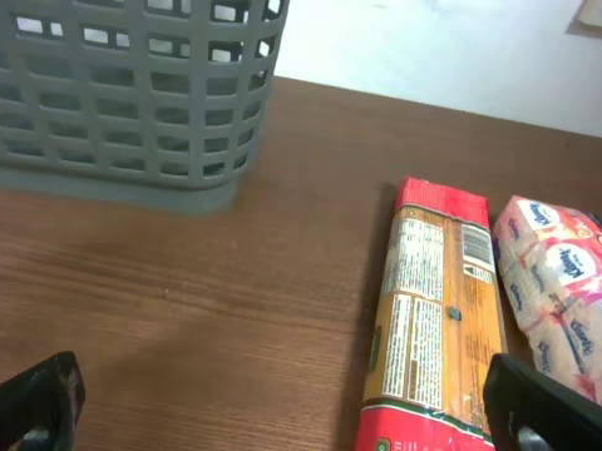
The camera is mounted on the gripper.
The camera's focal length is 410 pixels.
At what distance from the camera does the Kleenex tissue pack appear (m)? Just the number.

0.248

From the wrist camera view, how far is the long red-ended pasta packet from the fingertips (m)? Just the number.

0.184

The gripper needs to line up with the Kleenex tissue pack; what side-to-side move does that take (m)?

right 0.189

